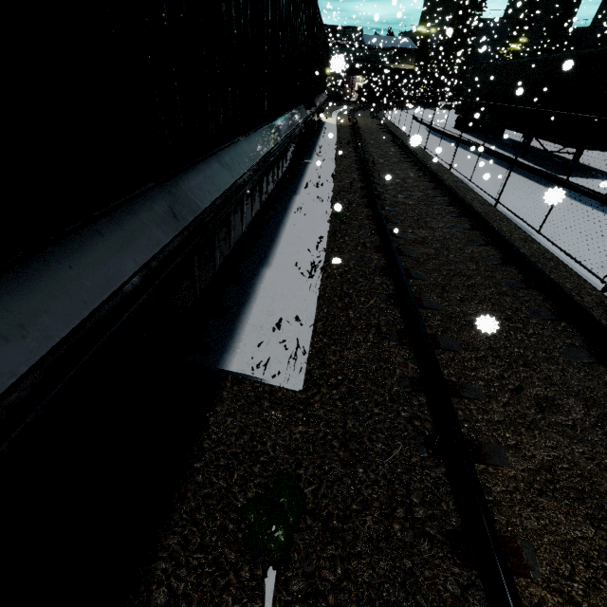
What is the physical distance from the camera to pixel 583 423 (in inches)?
104

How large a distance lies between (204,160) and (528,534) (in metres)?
3.43

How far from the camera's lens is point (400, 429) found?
2.46m

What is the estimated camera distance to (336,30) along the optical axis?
2130 inches

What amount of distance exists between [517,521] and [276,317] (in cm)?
266

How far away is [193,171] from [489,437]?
10.1 ft

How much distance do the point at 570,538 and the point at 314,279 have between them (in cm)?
346

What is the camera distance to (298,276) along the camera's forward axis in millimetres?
4383

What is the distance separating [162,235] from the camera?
1662 mm

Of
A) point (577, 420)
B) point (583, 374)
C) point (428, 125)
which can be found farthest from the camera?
point (428, 125)

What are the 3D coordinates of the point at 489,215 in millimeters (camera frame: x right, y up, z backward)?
(4310, 2029, -7020)

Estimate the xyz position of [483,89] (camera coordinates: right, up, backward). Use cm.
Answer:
(1085, 1292, -1833)

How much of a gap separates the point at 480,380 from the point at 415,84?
57.0 meters

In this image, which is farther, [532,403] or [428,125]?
[428,125]

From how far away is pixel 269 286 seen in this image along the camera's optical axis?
402cm

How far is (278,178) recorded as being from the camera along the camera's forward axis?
547 centimetres

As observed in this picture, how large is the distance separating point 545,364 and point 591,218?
8.32 metres

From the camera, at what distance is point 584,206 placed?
9.68 m

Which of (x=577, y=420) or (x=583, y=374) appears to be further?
(x=583, y=374)

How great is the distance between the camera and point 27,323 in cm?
98

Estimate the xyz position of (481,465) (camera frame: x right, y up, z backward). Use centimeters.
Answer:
(133, -121, -227)

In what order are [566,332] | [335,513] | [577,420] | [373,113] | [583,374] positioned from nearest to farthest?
[335,513], [577,420], [583,374], [566,332], [373,113]
